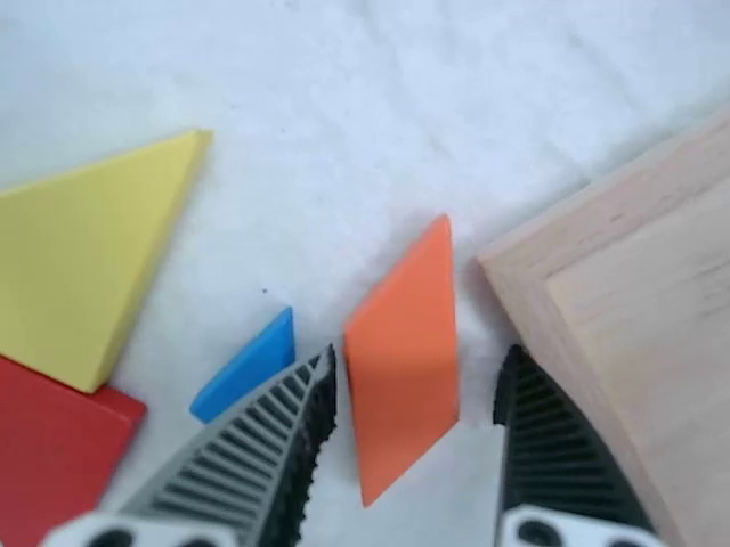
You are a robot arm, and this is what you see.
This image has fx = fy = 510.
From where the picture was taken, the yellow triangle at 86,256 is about 0.11 m away.
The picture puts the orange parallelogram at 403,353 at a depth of 0.12 m.
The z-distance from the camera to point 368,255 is 0.12 m.
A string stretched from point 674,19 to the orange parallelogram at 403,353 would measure 0.09 m.
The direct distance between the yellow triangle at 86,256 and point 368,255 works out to 0.06 m.
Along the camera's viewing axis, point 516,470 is 0.09 m out.
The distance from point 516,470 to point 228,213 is 0.08 m.
